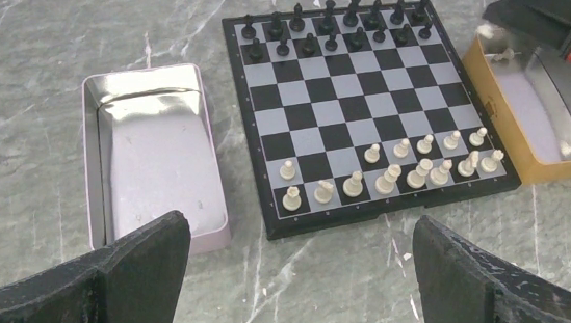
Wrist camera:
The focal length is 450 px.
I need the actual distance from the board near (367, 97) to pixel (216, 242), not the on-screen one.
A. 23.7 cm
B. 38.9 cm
A. 23.7 cm
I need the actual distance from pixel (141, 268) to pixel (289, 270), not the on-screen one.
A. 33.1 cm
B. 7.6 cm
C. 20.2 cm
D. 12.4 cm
A. 33.1 cm
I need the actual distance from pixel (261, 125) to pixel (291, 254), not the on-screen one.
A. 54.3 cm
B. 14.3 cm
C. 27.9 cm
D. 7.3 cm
B. 14.3 cm
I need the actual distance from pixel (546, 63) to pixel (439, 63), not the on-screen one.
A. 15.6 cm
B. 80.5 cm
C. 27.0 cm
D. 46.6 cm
A. 15.6 cm
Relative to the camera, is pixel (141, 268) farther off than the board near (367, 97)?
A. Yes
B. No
B. No
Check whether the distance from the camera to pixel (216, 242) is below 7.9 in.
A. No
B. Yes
A. No
